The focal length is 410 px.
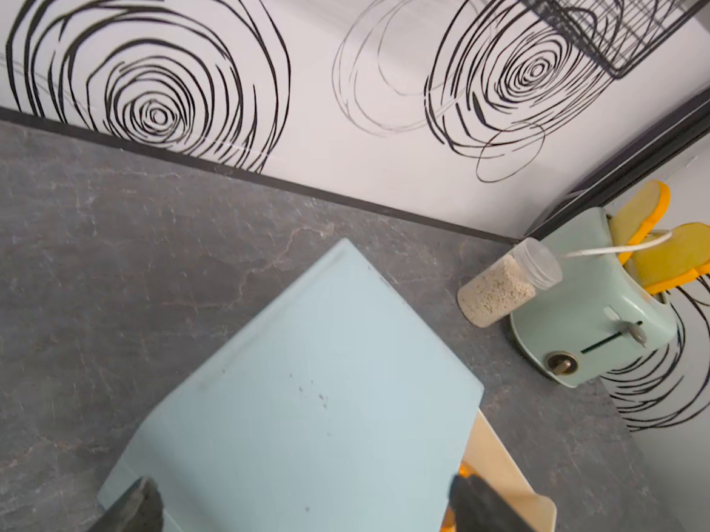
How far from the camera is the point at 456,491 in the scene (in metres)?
0.095

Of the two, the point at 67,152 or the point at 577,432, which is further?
the point at 577,432

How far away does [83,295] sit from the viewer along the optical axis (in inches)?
12.28

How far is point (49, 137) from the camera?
14.41 inches

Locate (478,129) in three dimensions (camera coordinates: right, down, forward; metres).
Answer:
(0.183, -0.197, 0.654)

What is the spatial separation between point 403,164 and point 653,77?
0.396 metres

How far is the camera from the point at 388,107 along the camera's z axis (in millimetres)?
562

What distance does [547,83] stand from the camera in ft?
2.055

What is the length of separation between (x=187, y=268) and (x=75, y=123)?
0.693ft

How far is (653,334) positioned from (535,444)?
19.0 cm

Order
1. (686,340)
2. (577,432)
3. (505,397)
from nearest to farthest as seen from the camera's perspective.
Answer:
(505,397) → (577,432) → (686,340)

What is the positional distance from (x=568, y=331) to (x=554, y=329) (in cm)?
1.6

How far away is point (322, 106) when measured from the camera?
521mm

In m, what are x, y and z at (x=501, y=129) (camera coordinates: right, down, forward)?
(0.225, -0.201, 0.676)

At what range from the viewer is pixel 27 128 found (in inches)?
14.07

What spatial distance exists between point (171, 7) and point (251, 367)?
0.364 metres

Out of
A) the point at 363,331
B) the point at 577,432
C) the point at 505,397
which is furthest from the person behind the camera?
the point at 577,432

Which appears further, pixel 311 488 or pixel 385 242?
pixel 385 242

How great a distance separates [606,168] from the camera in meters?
0.827

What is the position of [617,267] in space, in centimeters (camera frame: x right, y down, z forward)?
(32.4, 0.1, 55.8)

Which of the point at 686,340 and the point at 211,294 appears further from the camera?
the point at 686,340

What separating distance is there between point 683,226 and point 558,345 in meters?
0.243

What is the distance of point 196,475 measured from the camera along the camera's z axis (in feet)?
0.503
